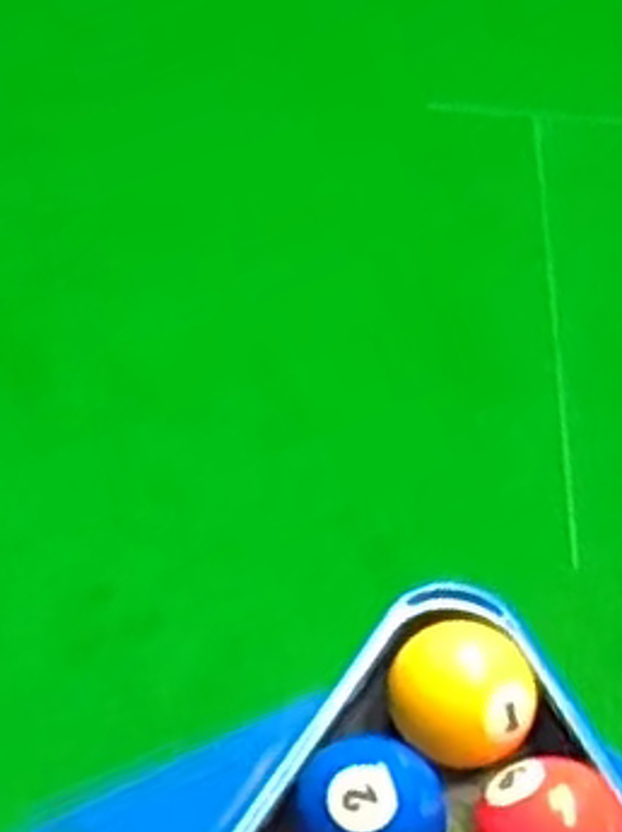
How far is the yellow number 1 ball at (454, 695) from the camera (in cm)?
55.9
